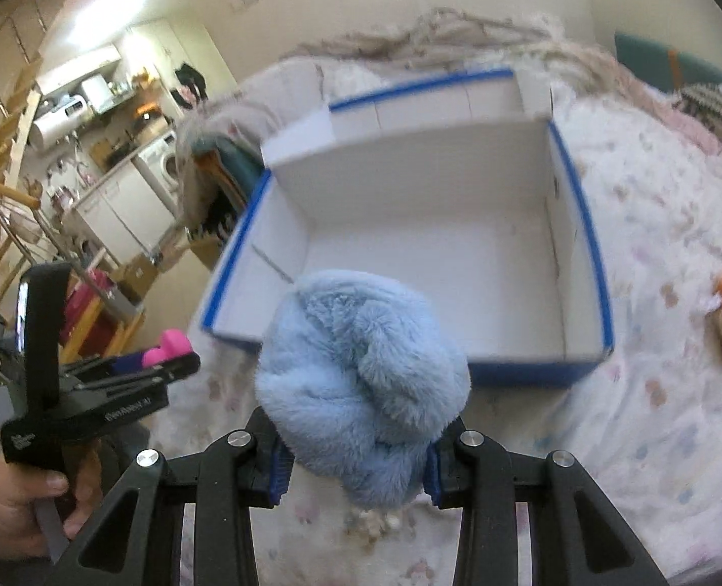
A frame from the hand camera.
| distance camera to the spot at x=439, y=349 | 3.0 inches |
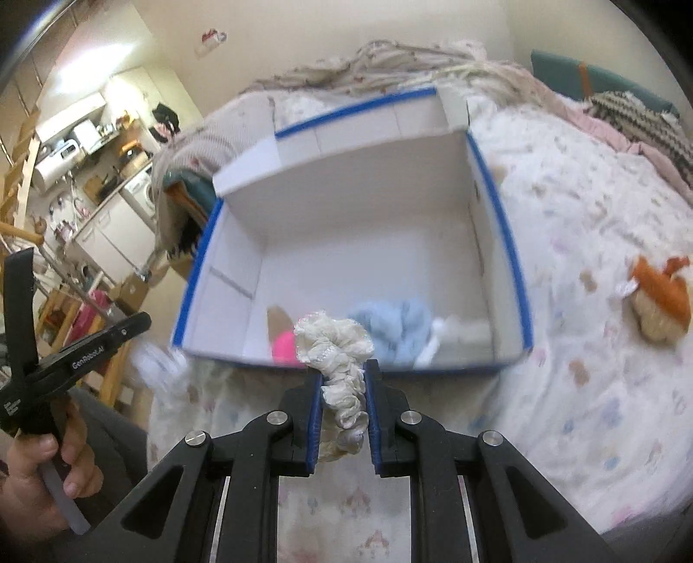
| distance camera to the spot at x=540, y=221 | 11.4 inches |
